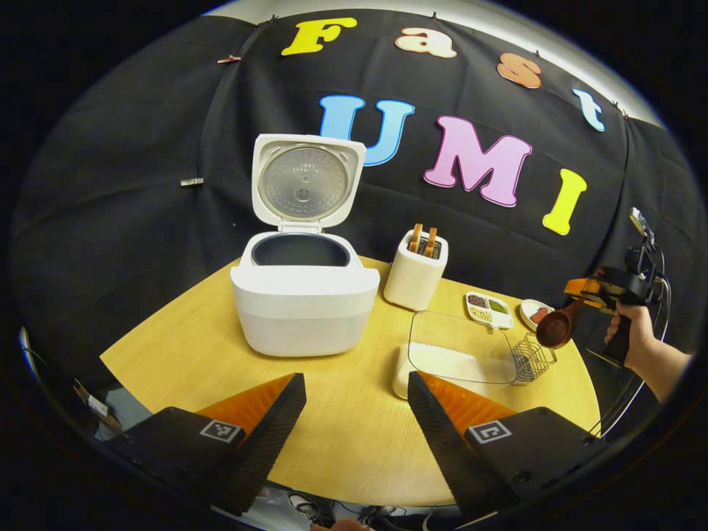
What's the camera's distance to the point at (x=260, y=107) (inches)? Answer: 25.0 inches
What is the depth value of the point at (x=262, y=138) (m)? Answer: 0.381 metres
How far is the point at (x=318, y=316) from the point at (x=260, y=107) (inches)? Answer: 34.1 inches
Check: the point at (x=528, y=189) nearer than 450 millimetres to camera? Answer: No
